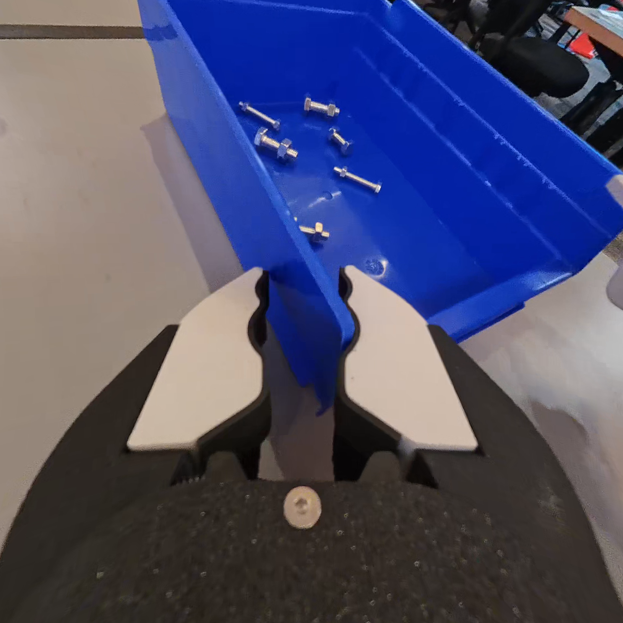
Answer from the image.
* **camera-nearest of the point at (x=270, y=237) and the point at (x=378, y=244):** the point at (x=270, y=237)
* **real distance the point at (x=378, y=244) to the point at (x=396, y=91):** 148 millimetres
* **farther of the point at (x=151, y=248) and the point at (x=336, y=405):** the point at (x=151, y=248)
